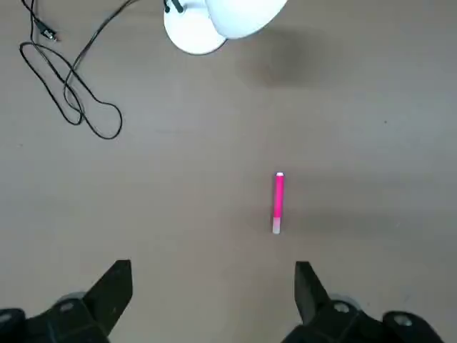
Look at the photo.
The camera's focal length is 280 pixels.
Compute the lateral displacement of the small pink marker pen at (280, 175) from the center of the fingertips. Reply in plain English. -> Around 10.6 cm to the right.
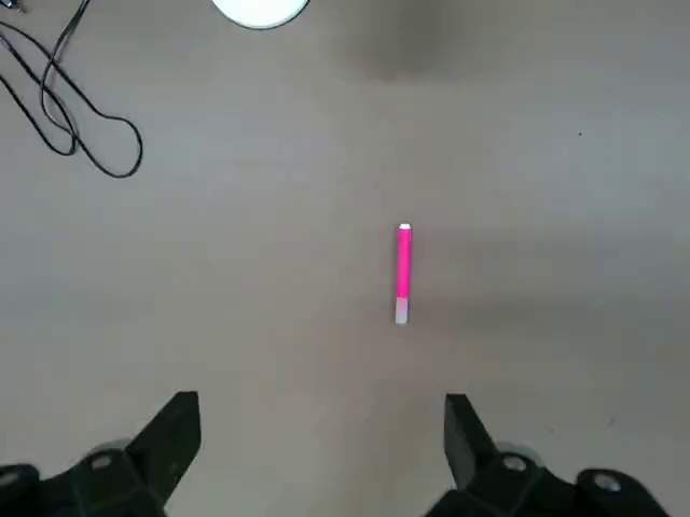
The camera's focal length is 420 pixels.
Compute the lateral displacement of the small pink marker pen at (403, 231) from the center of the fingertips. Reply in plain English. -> Around 7.4 cm to the right.
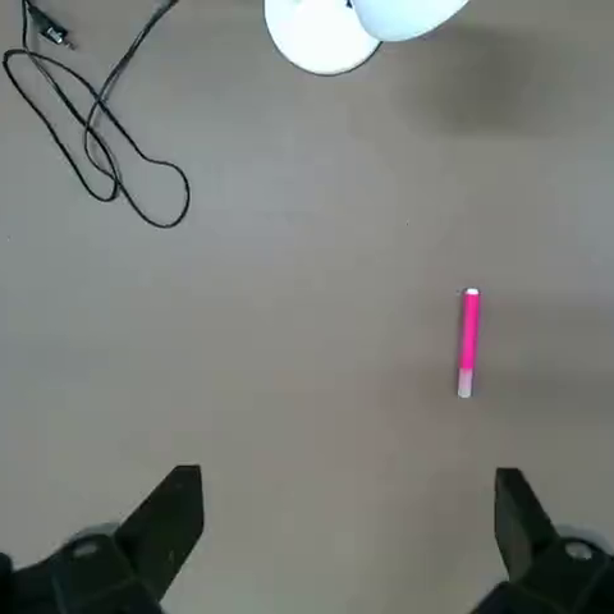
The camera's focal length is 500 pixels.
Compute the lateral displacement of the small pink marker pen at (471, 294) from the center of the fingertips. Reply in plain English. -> Around 11.0 cm to the right.
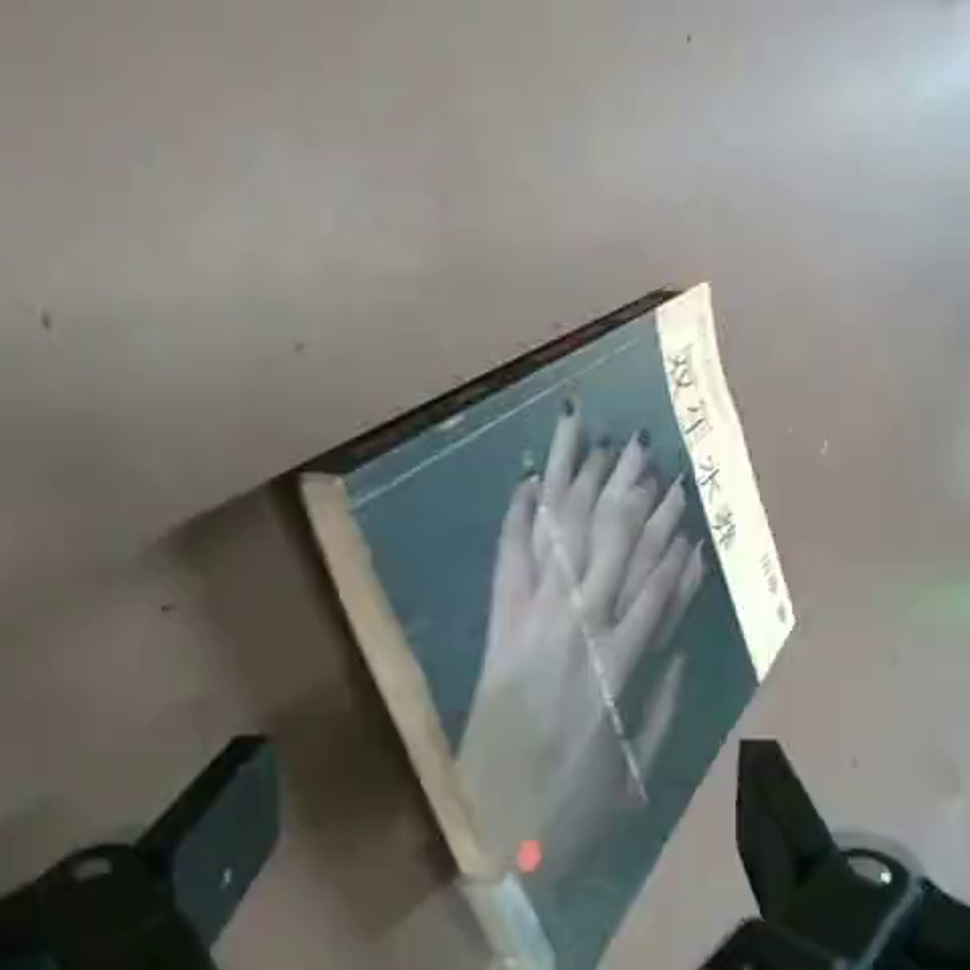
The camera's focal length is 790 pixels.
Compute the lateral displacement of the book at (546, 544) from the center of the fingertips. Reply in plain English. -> Around 0.5 cm to the right.
